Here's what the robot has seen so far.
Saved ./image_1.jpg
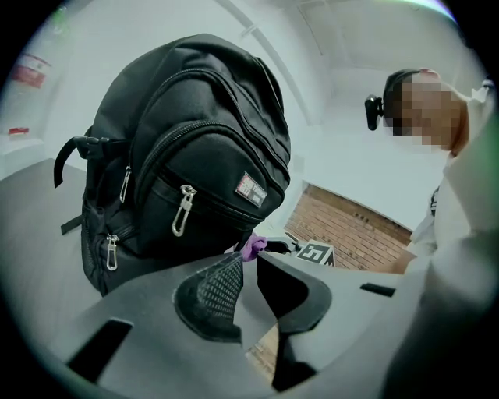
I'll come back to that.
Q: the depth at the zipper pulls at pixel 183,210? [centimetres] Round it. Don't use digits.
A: Nine centimetres.
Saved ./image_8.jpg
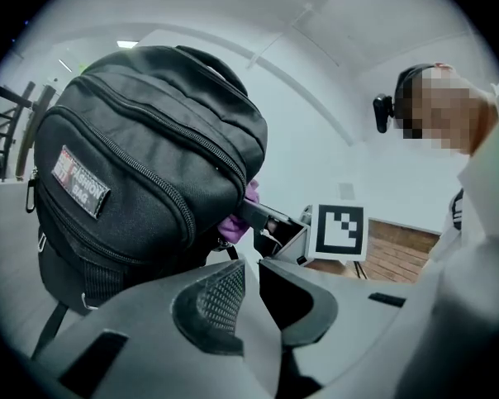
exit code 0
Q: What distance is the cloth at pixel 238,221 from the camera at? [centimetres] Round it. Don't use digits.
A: Nineteen centimetres.
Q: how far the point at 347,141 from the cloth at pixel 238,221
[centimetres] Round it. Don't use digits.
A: One hundred fifty-one centimetres.
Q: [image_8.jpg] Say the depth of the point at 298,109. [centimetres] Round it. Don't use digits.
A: Eighty-five centimetres.
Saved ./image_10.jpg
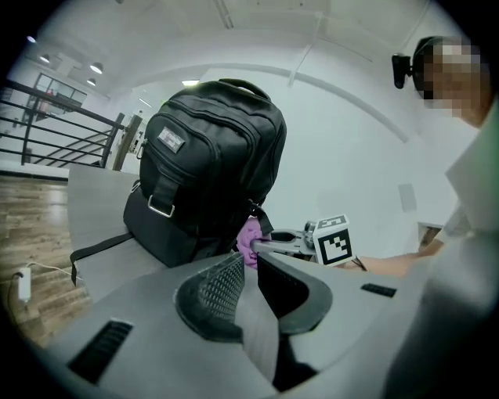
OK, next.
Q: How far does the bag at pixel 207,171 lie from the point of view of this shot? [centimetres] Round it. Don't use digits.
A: Sixteen centimetres.
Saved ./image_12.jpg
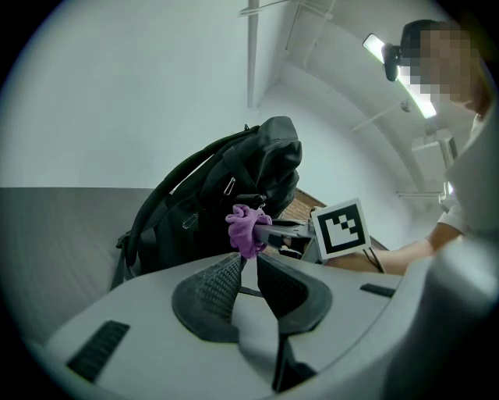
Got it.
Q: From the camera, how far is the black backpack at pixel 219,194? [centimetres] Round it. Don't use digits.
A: Nineteen centimetres.
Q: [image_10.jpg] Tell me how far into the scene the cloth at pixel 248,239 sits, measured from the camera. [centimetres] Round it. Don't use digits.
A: Twenty-five centimetres.
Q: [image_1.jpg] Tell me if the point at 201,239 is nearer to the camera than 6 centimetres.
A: No.
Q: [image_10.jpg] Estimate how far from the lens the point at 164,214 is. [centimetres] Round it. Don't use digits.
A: Seventeen centimetres.
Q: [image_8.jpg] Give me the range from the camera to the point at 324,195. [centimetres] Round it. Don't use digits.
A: Ninety-nine centimetres.
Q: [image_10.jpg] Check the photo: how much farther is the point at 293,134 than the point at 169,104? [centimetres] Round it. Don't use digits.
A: Fifty-seven centimetres.
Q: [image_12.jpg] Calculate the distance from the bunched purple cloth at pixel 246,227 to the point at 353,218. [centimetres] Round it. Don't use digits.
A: Fifteen centimetres.
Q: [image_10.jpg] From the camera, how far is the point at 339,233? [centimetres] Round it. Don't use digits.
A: Sixteen centimetres.
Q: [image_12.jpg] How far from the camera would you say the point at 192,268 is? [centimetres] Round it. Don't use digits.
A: Seven centimetres.
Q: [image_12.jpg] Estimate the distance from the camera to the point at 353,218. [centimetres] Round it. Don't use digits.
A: Eleven centimetres.
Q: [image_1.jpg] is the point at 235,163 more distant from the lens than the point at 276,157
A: No.
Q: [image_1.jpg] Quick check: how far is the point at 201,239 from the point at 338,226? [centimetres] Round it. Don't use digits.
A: One hundred fifty-two centimetres.
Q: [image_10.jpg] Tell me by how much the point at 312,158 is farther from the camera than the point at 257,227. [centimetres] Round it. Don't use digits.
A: Forty-seven centimetres.
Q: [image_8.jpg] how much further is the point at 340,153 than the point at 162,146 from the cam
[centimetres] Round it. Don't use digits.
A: Ninety-five centimetres.
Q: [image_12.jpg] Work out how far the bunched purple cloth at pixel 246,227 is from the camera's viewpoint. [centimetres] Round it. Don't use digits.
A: Nineteen centimetres.
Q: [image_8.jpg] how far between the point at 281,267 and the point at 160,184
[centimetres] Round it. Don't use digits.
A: Ten centimetres.
